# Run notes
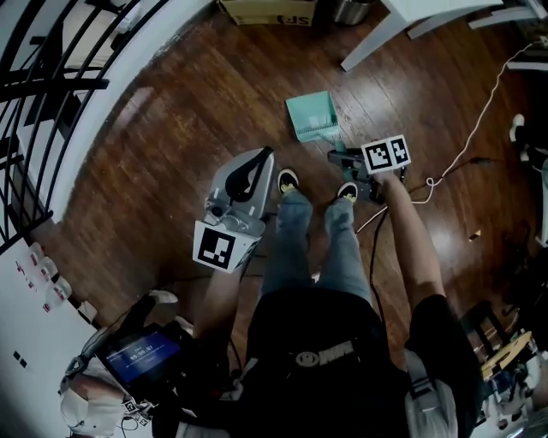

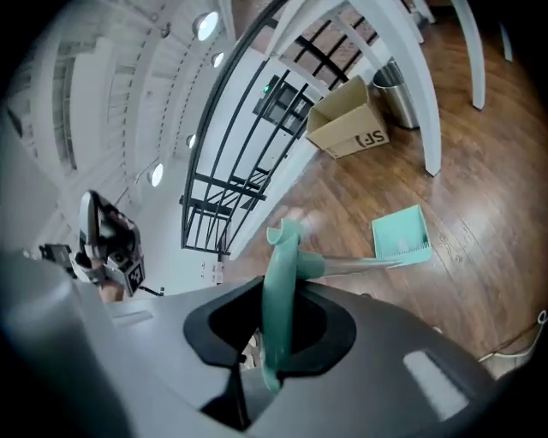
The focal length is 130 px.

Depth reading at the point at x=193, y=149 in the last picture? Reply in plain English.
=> Roughly 925 mm from the viewpoint.
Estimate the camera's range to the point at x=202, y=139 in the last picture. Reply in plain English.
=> Somewhere near 901 mm.
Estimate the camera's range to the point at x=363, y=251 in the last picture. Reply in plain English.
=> The point at x=363, y=251 in the last picture sits about 569 mm away.
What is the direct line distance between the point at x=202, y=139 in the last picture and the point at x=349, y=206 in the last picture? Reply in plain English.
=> They're about 1200 mm apart.
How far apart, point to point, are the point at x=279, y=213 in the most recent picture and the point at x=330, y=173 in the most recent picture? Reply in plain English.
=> They're about 662 mm apart.
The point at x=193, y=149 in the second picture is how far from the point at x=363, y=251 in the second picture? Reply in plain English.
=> 1403 mm or so.
